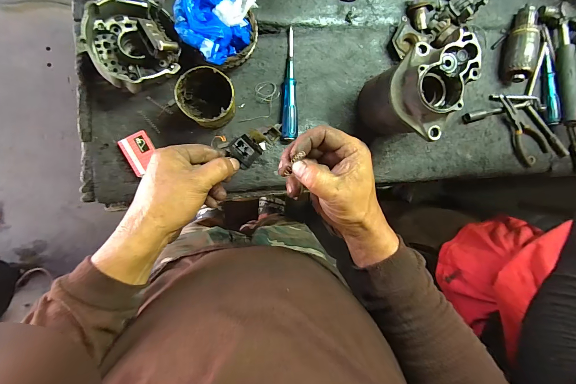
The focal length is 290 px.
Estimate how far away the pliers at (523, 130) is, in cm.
56.2
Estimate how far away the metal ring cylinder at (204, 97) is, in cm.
43.9
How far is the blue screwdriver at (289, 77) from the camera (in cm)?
50.3
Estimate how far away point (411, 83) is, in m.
0.407
